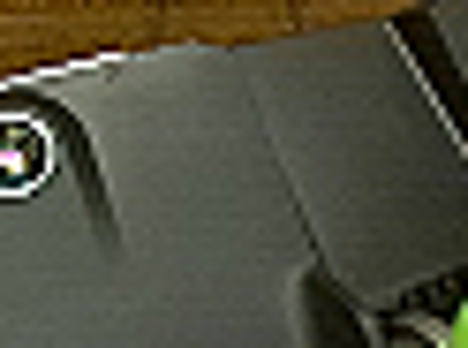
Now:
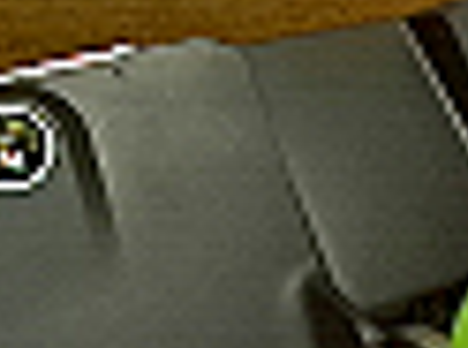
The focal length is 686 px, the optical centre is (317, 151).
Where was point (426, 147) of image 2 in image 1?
[415, 143]
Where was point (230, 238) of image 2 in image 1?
[230, 235]
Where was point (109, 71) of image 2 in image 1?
[102, 77]
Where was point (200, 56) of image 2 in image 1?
[190, 59]
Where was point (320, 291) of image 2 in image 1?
[321, 284]
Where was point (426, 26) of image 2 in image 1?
[411, 25]
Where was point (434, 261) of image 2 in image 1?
[427, 252]
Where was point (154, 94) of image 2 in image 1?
[151, 98]
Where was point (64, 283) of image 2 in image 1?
[70, 284]
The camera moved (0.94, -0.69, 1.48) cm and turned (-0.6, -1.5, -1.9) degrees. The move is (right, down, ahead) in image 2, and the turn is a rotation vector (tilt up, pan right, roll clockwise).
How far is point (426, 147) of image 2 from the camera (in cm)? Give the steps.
Match in image 1: (415, 143)
Lens distortion: small
Corrected for the turn = (415, 143) rotated by (0.6, 1.5, 1.9) degrees = (434, 139)
Parallax in x = 434 - 426 = 8 px, too small to triangulate
Estimated depth ≈ 57.5 cm
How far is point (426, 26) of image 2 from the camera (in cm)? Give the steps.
Match in image 1: (411, 25)
Lens distortion: small
Corrected for the turn = (411, 25) rotated by (0.6, 1.5, 1.9) degrees = (434, 21)
Parallax in x = 434 - 426 = 8 px, too small to triangulate
Estimated depth ≈ 61.8 cm
